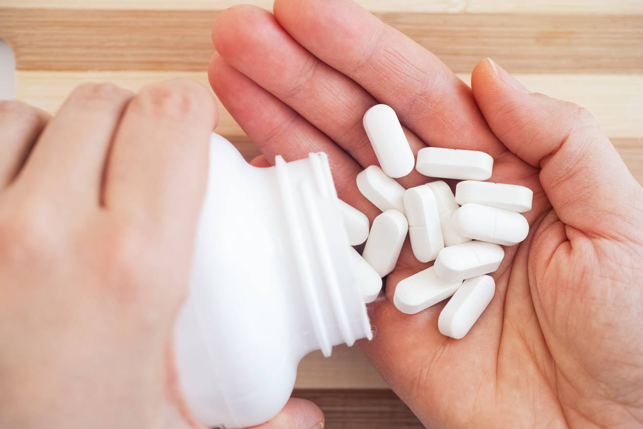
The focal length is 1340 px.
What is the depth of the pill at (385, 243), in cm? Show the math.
Endpoints: (396, 210), (374, 270)
Actual size ≈ 1.7 cm
Apparent size = sqrt((396 - 374)^2 + (270 - 210)^2) = 64 px
Distance = focal length * actual size / apparent size = 1340 * 1.7 / 64 = 35.6 cm
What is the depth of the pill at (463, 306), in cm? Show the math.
Endpoints: (488, 275), (444, 335)
Actual size ≈ 2.0 cm
Apparent size = sqrt((488 - 444)^2 + (335 - 275)^2) = 74 px
Distance = focal length * actual size / apparent size = 1340 * 2.0 / 74 = 36.2 cm
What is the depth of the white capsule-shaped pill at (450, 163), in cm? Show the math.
Endpoints: (416, 160), (492, 167)
Actual size ≈ 2.0 cm
Apparent size = sqrt((492 - 416)^2 + (167 - 160)^2) = 76 px
Distance = focal length * actual size / apparent size = 1340 * 2.0 / 76 = 35.3 cm
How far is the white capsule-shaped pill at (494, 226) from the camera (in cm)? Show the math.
Endpoints: (452, 216), (528, 232)
Actual size ≈ 2.1 cm
Apparent size = sqrt((528 - 452)^2 + (232 - 216)^2) = 78 px
Distance = focal length * actual size / apparent size = 1340 * 2.1 / 78 = 36.1 cm
